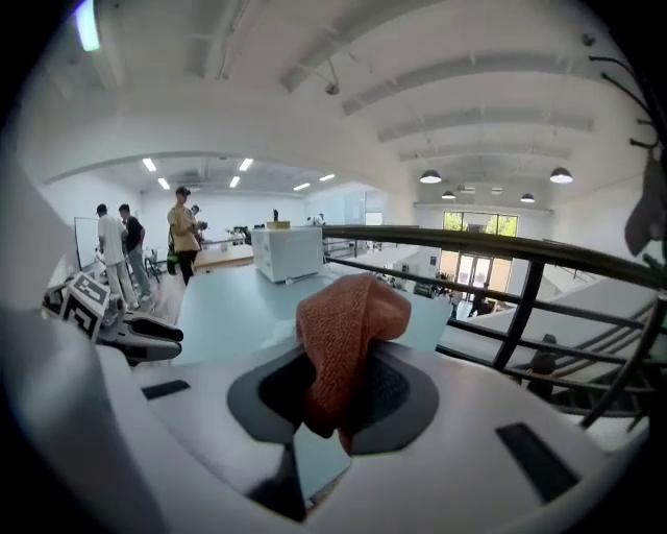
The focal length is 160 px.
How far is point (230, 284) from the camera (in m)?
0.751
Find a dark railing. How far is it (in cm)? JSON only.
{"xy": [466, 240], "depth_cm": 51.1}
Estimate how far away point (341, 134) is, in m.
3.085
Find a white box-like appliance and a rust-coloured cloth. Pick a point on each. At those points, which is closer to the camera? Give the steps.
White box-like appliance: pixel (283, 255), depth ≈ 74.2 cm
Rust-coloured cloth: pixel (357, 310), depth ≈ 8.4 cm
Depths: 8.4 < 74.2
Closer: rust-coloured cloth
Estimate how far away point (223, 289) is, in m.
0.687
